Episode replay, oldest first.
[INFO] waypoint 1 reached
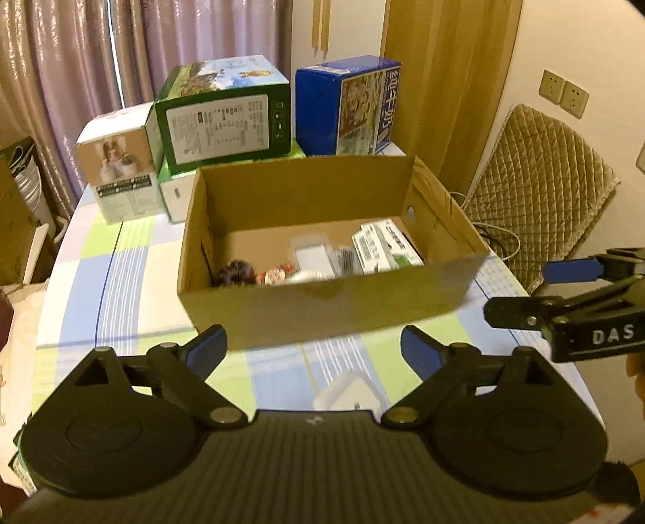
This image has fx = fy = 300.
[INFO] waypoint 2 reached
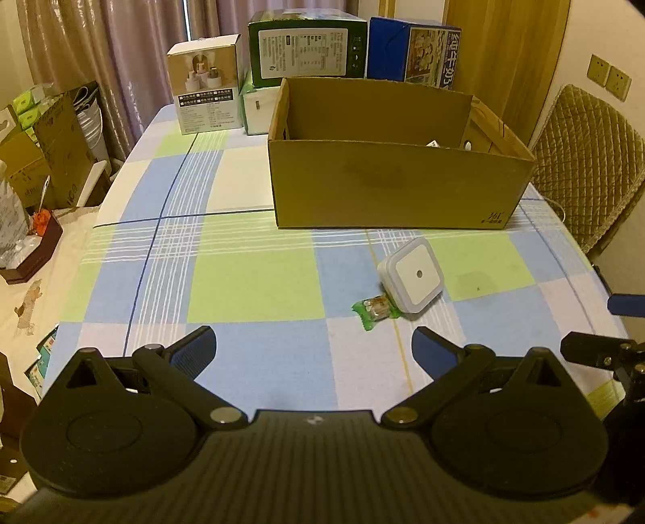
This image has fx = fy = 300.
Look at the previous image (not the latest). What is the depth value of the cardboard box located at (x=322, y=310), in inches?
12 in

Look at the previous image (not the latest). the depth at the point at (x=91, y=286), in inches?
15 in

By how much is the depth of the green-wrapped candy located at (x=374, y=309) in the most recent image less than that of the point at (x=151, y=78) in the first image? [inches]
29 in

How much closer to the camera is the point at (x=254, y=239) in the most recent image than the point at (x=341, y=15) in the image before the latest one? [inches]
12 in

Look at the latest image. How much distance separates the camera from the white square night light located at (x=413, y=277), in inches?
11 in

